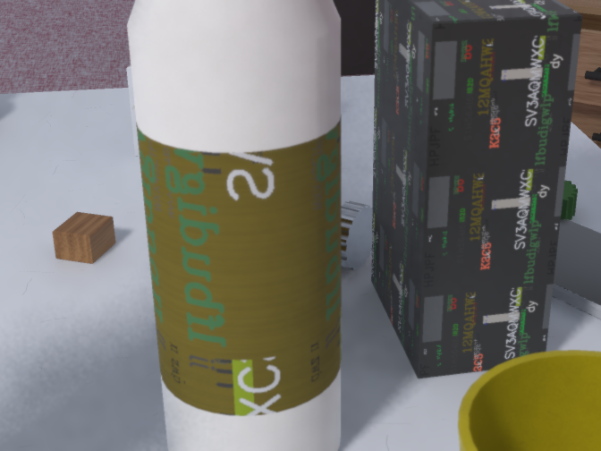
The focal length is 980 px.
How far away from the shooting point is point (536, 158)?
430 mm

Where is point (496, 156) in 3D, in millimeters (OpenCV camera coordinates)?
(86, -30, 426)

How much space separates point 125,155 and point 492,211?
1.223 feet

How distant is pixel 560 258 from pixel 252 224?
272 millimetres

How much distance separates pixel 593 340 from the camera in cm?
49.9

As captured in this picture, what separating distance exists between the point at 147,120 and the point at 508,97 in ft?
0.520

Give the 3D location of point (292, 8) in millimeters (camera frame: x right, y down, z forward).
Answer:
(-3, -72, 325)

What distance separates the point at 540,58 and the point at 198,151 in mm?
160

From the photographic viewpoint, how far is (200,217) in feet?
1.143

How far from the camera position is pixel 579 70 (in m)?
1.341

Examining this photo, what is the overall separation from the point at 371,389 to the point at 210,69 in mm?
202

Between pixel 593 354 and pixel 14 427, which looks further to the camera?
pixel 14 427

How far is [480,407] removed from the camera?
0.948 feet

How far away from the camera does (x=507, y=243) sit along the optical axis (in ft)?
1.464

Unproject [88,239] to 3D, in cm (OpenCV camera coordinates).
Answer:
(-12.3, 0.8, 57.6)

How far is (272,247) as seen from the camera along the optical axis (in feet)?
1.159

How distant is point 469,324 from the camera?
0.462 metres

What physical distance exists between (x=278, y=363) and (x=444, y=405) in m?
0.111

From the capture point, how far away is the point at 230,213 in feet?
1.133
